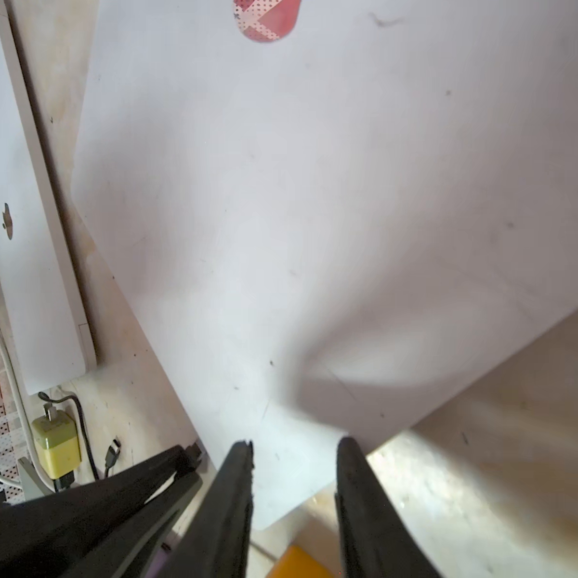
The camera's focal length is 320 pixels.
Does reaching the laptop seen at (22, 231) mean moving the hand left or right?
left
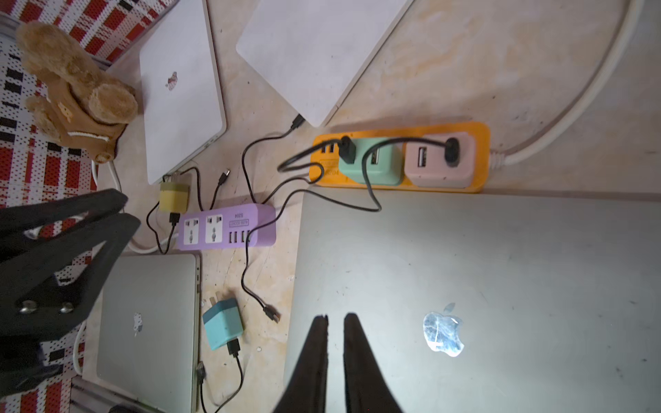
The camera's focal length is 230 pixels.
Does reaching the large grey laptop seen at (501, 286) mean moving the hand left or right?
right
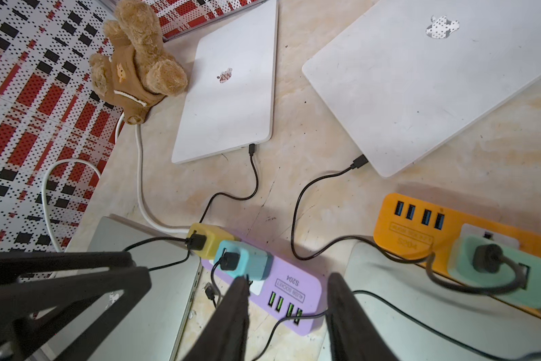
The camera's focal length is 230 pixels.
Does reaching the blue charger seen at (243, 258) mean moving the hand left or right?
left
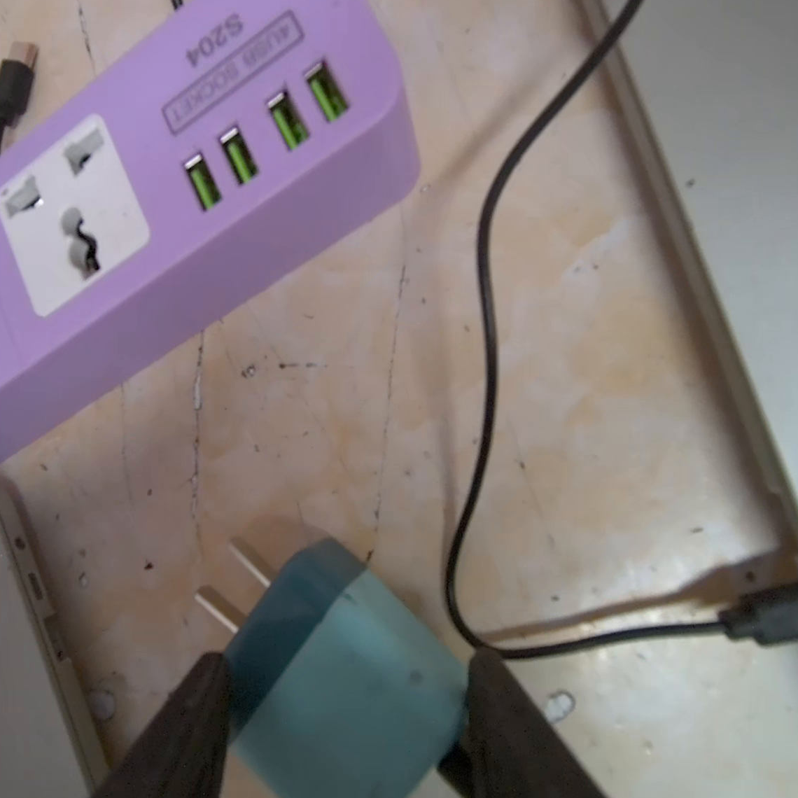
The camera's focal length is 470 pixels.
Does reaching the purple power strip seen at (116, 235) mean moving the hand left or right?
left
